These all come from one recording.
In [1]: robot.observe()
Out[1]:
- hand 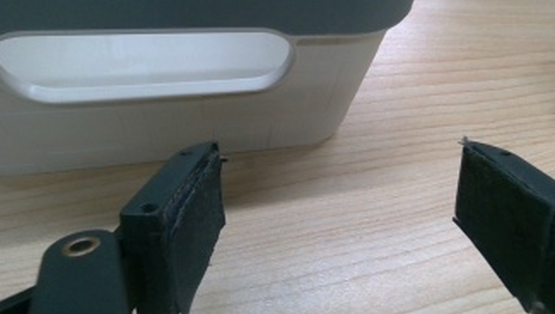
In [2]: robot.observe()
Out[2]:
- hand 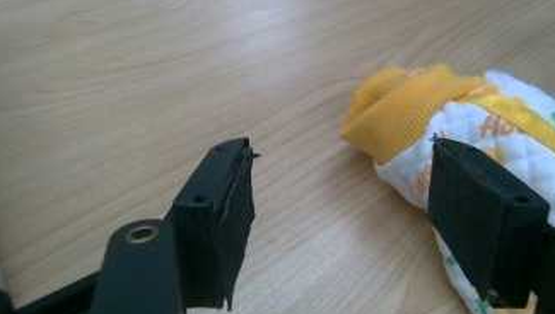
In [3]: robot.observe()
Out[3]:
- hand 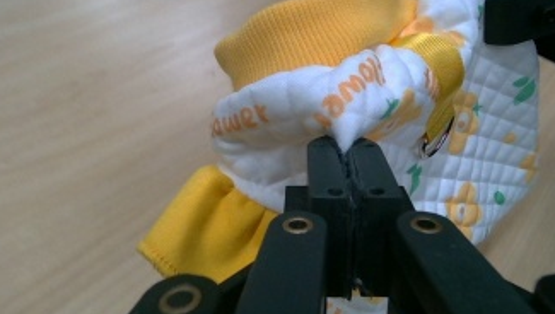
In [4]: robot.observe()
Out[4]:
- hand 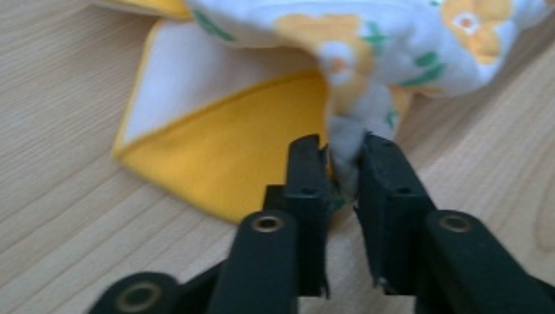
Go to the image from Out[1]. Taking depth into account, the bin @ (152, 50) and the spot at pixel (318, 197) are 13.0 cm apart.
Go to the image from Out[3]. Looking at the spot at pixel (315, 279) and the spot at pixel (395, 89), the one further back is the spot at pixel (395, 89).
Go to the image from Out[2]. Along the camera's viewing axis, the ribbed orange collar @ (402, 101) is 16.0 cm out.
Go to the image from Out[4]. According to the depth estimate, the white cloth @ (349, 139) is 9.3 cm from the camera.
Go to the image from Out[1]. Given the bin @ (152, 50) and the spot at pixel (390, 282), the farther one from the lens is the bin @ (152, 50).
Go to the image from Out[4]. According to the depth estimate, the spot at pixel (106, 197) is 13.5 cm from the camera.
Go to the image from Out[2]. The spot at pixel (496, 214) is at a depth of 6.9 cm.
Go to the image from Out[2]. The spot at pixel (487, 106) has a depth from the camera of 15.1 cm.
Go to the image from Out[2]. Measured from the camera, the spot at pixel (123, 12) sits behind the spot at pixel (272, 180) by 8.5 cm.
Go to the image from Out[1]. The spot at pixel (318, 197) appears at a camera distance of 17.2 cm.
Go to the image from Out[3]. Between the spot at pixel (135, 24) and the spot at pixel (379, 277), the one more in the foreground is the spot at pixel (379, 277).
